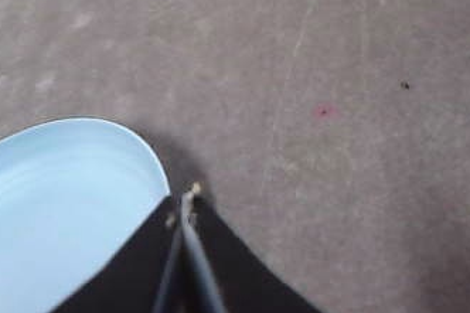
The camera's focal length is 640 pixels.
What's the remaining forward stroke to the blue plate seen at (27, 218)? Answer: Approximately 17.5cm.
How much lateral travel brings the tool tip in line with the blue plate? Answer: Left: 8.2cm.
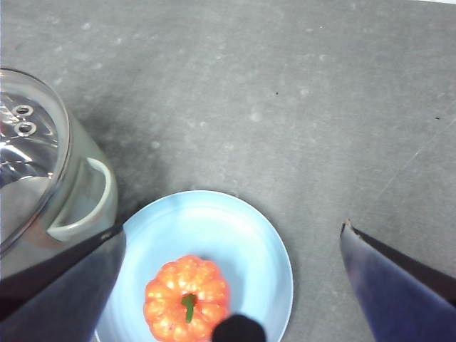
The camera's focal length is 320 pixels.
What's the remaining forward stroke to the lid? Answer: Approximately 20.7cm.
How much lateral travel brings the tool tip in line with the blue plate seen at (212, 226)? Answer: Left: 2.4cm.
